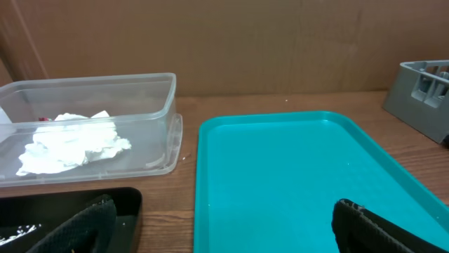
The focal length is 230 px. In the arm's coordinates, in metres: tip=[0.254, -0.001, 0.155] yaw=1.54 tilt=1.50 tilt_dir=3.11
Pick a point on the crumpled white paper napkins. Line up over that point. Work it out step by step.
Crumpled white paper napkins: at (70, 144)
Spot straight below the gripper: below the picture
Offset right in the picture ≈ -0.230 m
Offset up in the picture ≈ 0.211 m
Picture right, in the arm's axes = (cos(yaw), sin(yaw)) = (cos(1.54), sin(1.54)) = (0.031, 1.000)
Picture up, in the arm's axes = (-sin(yaw), cos(yaw)) = (-1.000, 0.031)
Move = offset right · picture right + offset up · picture up = -0.230 · (0.031, 1.000) + 0.211 · (-1.000, 0.031) = (-0.218, -0.223) m
New position = tip + move = (0.254, -0.001) + (-0.218, -0.223) = (0.036, -0.224) m
Length of the move = √((-0.218)² + (-0.223)²) = 0.312 m
Lined up before moving (within 0.02 m)? 0.312 ≥ 0.02, so no
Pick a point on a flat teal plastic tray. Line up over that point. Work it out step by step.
Flat teal plastic tray: at (295, 161)
Spot straight below the gripper: below the picture
Offset right in the picture ≈ 0.112 m
Offset up in the picture ≈ 0.227 m
Picture right, in the arm's axes = (cos(yaw), sin(yaw)) = (cos(1.54), sin(1.54)) = (0.031, 1.000)
Picture up, in the arm's axes = (-sin(yaw), cos(yaw)) = (-1.000, 0.031)
Move = offset right · picture right + offset up · picture up = 0.112 · (0.031, 1.000) + 0.227 · (-1.000, 0.031) = (-0.224, 0.119) m
New position = tip + move = (0.254, -0.001) + (-0.224, 0.119) = (0.030, 0.118) m
Length of the move = √((-0.224)² + 0.119²) = 0.254 m
Lined up before moving (within 0.02 m)? 0.254 ≥ 0.02, so no
